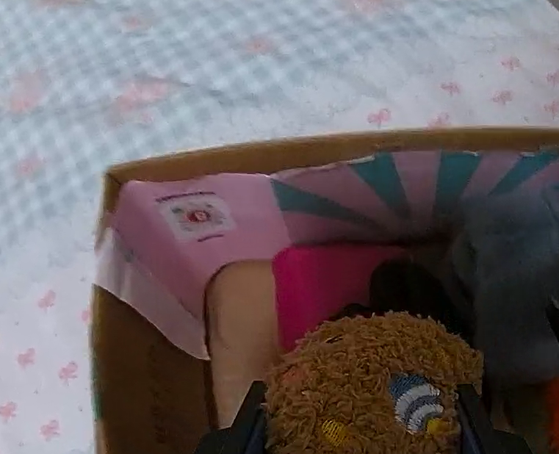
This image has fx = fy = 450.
Q: Give a pixel on the brown plush toy, and its distance along the optical axis in millimeters.
A: (364,417), 93mm
Q: Point to the grey-blue plush, then give the depth in millimeters.
A: (518,271), 153mm
Q: Determine whether the point at (254,266) or the point at (155,110) is closer to the camera. Tell me briefly.
A: The point at (254,266) is nearer.
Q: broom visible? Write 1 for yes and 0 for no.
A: 0
